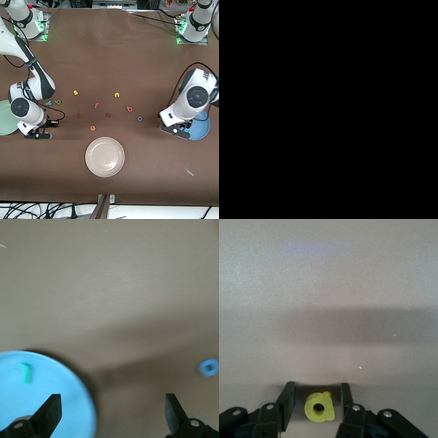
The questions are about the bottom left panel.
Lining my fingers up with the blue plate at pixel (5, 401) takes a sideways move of 0.174 meters to the left.
